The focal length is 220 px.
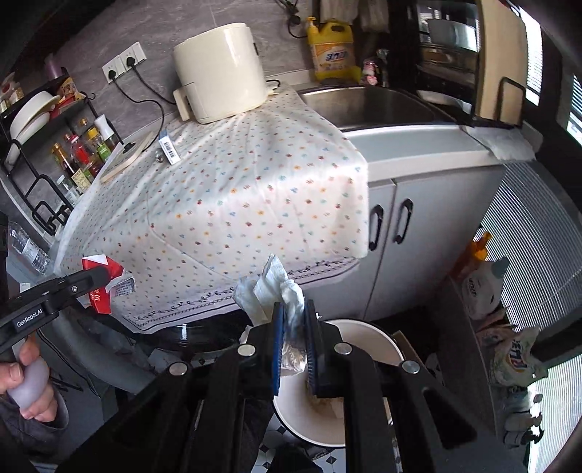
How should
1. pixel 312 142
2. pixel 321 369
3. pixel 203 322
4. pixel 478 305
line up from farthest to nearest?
1. pixel 203 322
2. pixel 478 305
3. pixel 312 142
4. pixel 321 369

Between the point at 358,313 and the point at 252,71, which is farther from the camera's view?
the point at 358,313

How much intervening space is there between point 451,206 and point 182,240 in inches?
20.25

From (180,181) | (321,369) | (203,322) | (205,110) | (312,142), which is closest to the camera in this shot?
(321,369)

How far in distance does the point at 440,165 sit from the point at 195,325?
867 mm

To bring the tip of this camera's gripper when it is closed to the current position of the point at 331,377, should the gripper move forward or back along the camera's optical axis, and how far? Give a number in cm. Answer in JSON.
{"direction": "back", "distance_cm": 6.5}

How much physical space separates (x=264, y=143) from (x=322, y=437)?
1.725ft

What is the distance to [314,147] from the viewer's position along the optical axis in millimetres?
301

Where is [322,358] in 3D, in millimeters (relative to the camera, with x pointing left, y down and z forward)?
(-11, 38, 71)

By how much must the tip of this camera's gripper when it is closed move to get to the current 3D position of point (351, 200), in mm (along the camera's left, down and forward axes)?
(-85, -106, 173)

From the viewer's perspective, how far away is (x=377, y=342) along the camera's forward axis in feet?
1.217

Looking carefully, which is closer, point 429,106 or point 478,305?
point 429,106

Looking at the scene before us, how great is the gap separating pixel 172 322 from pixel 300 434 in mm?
430

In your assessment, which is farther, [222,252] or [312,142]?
[222,252]

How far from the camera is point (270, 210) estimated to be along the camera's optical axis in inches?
11.79

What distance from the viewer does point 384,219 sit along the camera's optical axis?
38.7 cm

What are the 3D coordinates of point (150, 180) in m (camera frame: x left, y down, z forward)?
(0.294, -0.145, 0.386)

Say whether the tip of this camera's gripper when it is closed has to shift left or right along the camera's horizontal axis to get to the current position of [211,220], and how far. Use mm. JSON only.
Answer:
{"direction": "left", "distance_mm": 111}

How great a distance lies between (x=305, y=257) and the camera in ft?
1.277

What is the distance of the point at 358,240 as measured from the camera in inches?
13.79

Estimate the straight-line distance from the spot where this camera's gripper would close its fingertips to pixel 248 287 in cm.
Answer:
3.5

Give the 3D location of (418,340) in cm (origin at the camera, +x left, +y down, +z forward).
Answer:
(-60.2, 42.8, 86.7)

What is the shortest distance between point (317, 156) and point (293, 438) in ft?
3.572

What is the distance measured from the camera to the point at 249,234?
327mm

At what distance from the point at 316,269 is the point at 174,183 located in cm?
31.6

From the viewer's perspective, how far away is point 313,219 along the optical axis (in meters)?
0.325

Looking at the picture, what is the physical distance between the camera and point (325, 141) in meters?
0.303
